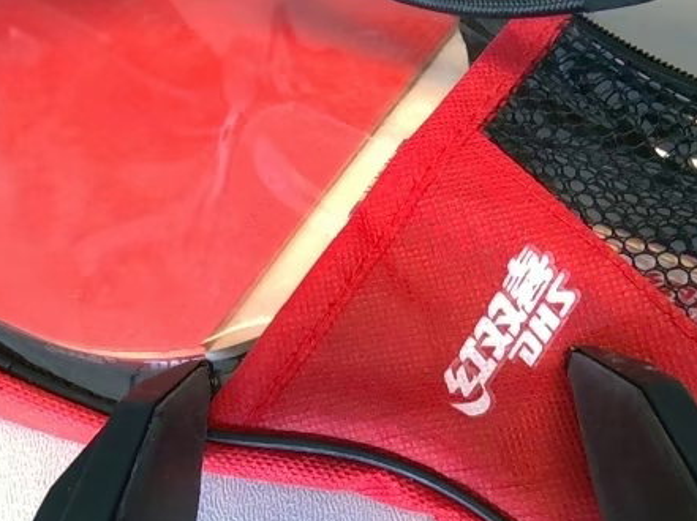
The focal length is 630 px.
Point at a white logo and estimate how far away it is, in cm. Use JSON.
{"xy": [533, 296], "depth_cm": 12.6}
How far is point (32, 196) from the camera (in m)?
0.147
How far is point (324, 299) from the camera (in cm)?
13.0
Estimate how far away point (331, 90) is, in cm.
15.5
